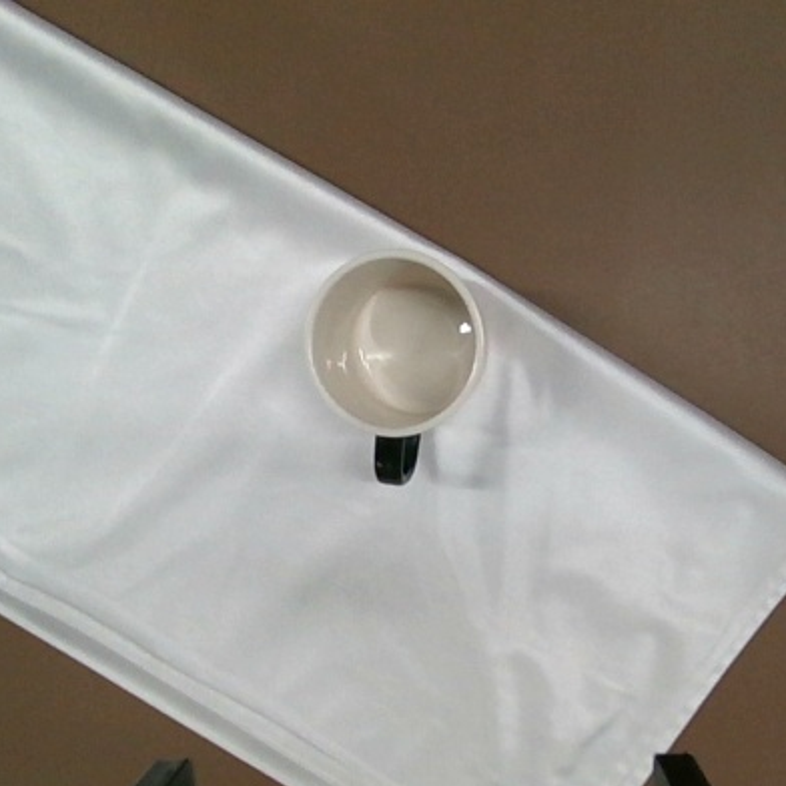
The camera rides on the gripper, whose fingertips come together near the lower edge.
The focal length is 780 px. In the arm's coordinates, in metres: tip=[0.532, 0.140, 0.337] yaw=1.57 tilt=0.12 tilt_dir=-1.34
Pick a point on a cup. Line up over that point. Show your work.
Cup: pixel (396, 321)
Spot straight below the gripper: (514, 504)
Error right in the image ≈ -0.072 m
Error up in the image ≈ 0.113 m
Image right, in the arm's axes = (cos(yaw), sin(yaw)) = (cos(1.57), sin(1.57)) = (0.001, 1.000)
Image up, in the arm's axes = (-sin(yaw), cos(yaw)) = (-1.000, 0.001)
Move = error right × image right + error up × image up = -0.072 × (0.001, 1.000) + 0.113 × (-1.000, 0.001) = (-0.113, -0.072) m
New position = tip + move = (0.532, 0.140) + (-0.113, -0.072) = (0.419, 0.068) m
Distance to move = √((-0.113)² + (-0.072)²) = 0.134 m
Lined up before the move (within 0.02 m)? 0.134 ≥ 0.02, so no
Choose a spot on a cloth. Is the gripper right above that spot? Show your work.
Cloth: pixel (83, 422)
Spot straight below the gripper: (514, 504)
Error right in the image ≈ -0.283 m
Error up in the image ≈ 0.053 m
Image right, in the arm's axes = (cos(yaw), sin(yaw)) = (cos(1.57), sin(1.57)) = (0.001, 1.000)
Image up, in the arm's axes = (-sin(yaw), cos(yaw)) = (-1.000, 0.001)
Move = error right × image right + error up × image up = -0.283 × (0.001, 1.000) + 0.053 × (-1.000, 0.001) = (-0.053, -0.283) m
New position = tip + move = (0.532, 0.140) + (-0.053, -0.283) = (0.479, -0.143) m
Distance to move = √((-0.053)² + (-0.283)²) = 0.288 m
Lined up (within 0.02 m)? 0.288 ≥ 0.02, so no
